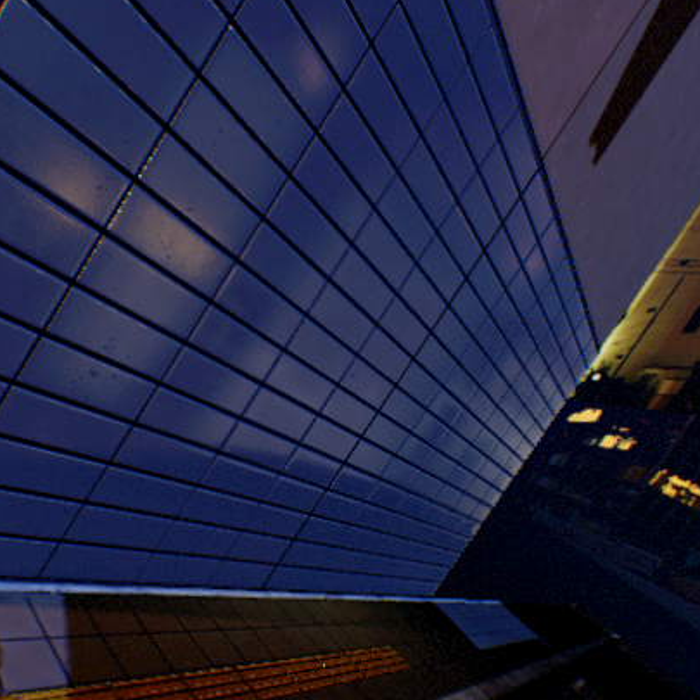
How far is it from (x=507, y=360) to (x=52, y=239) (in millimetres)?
4982

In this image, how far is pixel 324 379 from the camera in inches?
165

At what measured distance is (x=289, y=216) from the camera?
337cm

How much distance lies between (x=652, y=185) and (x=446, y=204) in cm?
406

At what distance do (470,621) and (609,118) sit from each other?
7000 mm

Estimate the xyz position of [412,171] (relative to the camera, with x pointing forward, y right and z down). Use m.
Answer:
(3.97, 0.41, -1.17)

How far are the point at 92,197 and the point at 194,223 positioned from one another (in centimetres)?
53

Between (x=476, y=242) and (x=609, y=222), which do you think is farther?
(x=609, y=222)

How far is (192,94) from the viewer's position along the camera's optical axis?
2694 millimetres

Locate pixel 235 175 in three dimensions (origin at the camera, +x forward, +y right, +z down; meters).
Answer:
(3.01, -0.60, -0.88)

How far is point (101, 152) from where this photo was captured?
98.3 inches

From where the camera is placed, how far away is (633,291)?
8383mm

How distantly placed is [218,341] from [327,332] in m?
0.92

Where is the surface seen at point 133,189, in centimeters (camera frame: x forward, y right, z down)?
(265, -101, -72)

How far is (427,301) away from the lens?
474cm

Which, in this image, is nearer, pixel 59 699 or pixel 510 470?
pixel 59 699

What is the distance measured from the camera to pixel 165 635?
333cm

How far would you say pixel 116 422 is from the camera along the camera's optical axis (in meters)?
3.05

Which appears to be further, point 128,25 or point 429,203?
point 429,203

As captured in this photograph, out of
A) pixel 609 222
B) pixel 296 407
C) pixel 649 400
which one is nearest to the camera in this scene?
pixel 296 407

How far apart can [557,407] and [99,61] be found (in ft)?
24.5

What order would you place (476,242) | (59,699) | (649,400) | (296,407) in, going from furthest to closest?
(649,400) → (476,242) → (296,407) → (59,699)

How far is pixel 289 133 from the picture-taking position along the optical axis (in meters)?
3.15
